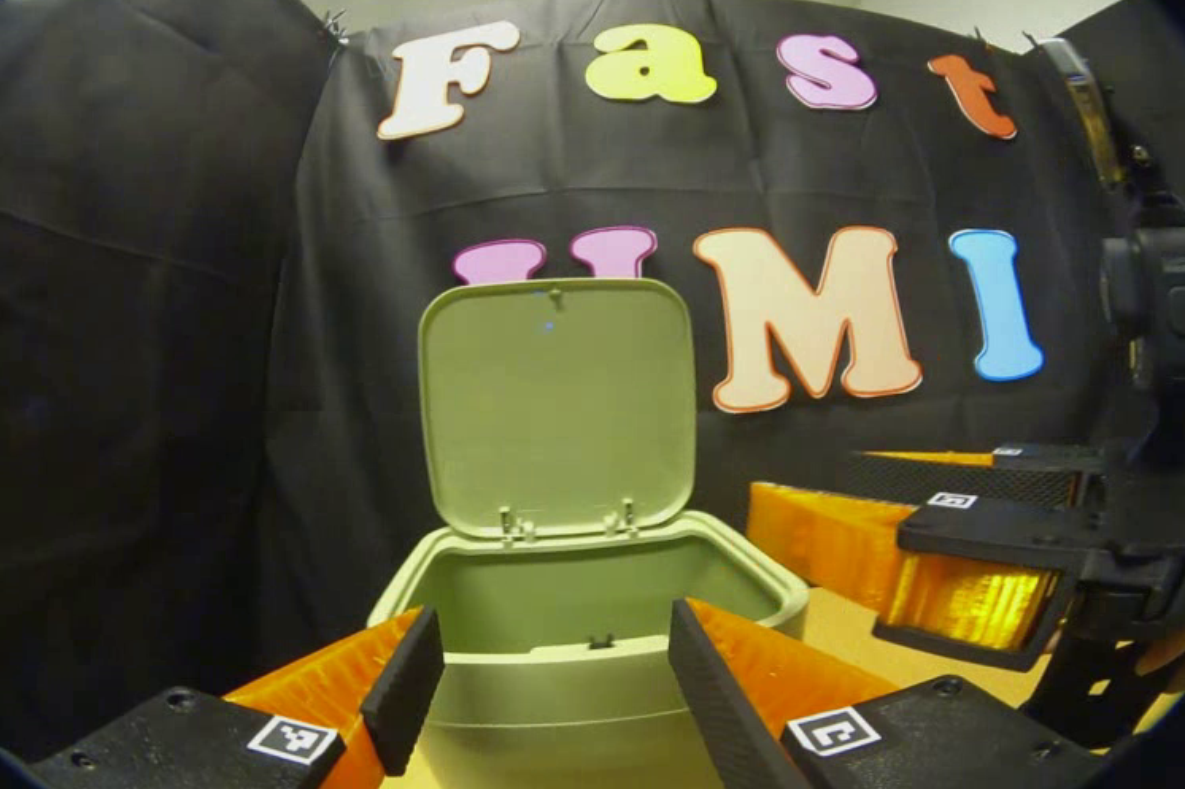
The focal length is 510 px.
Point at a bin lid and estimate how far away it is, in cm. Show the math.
Location: (559, 370)
Edges: (423, 416), (695, 399)
Span in pixels = √((695 − 423)² + (416 − 399)²) = 273 px
Actual span ≈ 19.5 cm
Distance from the camera = focal length × actual span ÷ span in pixels = 510 × 19.5 ÷ 273 = 36.4 cm
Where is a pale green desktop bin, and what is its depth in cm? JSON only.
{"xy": [559, 565], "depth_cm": 35.3}
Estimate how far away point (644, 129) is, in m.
0.722
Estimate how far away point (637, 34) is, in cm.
72.0
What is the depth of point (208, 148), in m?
0.521
